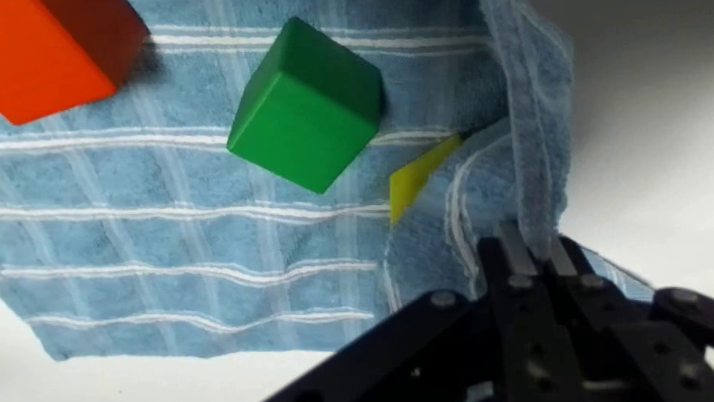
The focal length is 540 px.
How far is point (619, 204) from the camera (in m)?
0.349
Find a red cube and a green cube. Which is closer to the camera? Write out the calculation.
Red cube: pixel (39, 35), depth ~ 19.7 cm
Green cube: pixel (307, 106), depth ~ 22.5 cm
Comparison: 19.7 < 22.5
Closer: red cube
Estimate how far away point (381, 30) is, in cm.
25.3
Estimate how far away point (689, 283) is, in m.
0.414
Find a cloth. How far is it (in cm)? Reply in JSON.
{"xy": [158, 244], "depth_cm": 35.6}
